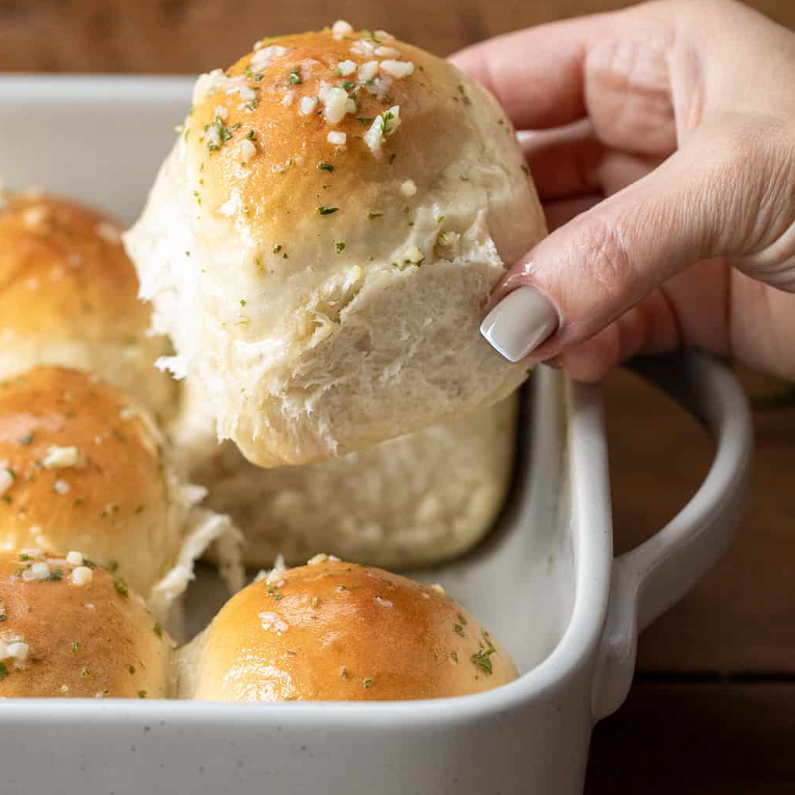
> I want to know how far pixel (108,451) is from the camera. Give it in centimeters. Digits only.
36.7
> Compare the depth of pixel (770,582) and the dish handle; which is closer to the camera?
dish handle
> Distance of the dinner roll at (337,245) from the lens, in centimeters? Digits only.
32.5
> distance camera pixel (4,418)
Give it in centimeters. Digits only.
37.1
> depth of pixel (202,328)
Give it in centimeters. Digits only.
33.9
> how far the dinner roll at (337,245) from the dish handle at (687,529)
Give it in centimeters. Digits only.
8.3
